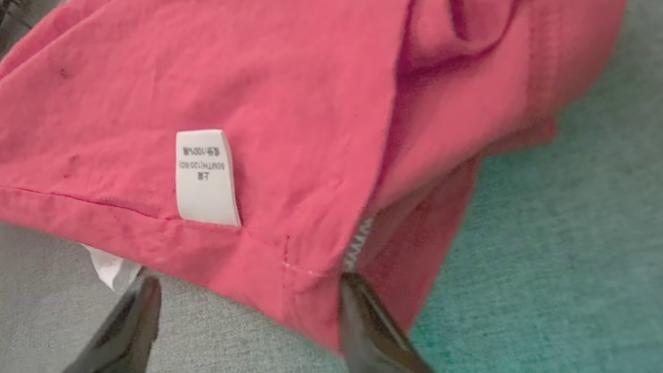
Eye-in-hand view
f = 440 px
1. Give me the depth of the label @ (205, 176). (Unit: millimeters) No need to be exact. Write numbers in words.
One hundred forty-five millimetres.
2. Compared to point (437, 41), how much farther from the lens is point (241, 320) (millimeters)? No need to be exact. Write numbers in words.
Thirty-nine millimetres.
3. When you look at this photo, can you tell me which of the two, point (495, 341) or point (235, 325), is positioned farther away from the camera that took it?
Point (235, 325).
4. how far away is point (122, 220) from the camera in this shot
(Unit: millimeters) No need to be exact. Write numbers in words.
One hundred sixty-three millimetres.
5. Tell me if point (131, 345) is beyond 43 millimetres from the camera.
Yes.
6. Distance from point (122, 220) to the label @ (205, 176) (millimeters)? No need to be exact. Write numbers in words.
Forty-seven millimetres.
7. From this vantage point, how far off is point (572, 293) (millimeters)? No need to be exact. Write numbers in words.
One hundred eleven millimetres.
